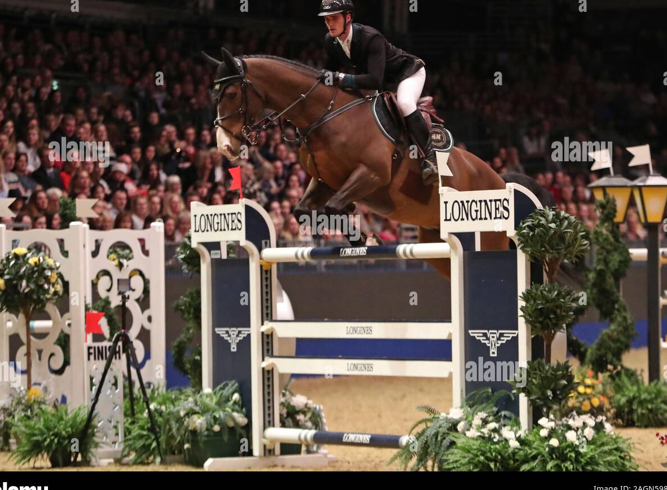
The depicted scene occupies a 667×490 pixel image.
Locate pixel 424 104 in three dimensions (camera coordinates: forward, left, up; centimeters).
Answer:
(1357, -57, 89)

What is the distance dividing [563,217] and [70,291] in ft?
16.2

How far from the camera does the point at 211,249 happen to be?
43.4ft

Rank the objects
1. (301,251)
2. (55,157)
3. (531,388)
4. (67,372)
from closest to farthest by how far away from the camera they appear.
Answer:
(531,388) → (301,251) → (67,372) → (55,157)

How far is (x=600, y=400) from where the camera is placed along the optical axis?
14.7 m

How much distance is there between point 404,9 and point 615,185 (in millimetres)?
20984

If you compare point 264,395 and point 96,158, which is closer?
point 264,395

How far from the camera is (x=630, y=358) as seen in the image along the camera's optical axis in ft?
83.7

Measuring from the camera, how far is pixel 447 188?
35.6 ft

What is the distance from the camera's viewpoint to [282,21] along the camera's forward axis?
34417mm

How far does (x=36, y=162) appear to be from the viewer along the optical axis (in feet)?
71.6

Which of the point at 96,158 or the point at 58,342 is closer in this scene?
the point at 58,342

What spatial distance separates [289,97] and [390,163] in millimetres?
732

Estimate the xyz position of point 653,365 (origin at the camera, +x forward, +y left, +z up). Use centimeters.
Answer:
(1660, -248, -94)

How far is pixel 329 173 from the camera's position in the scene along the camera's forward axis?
12.9 m

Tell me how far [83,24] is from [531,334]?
19.1 meters

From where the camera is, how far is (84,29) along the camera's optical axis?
1117 inches

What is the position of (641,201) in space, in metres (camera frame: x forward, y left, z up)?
(16.40, -2.36, 0.33)

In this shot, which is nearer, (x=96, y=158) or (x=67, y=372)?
(x=67, y=372)

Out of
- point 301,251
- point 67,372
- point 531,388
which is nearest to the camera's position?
point 531,388

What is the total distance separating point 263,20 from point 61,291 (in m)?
20.3

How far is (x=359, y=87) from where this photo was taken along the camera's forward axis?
1286cm

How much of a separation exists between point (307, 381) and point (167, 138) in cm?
342
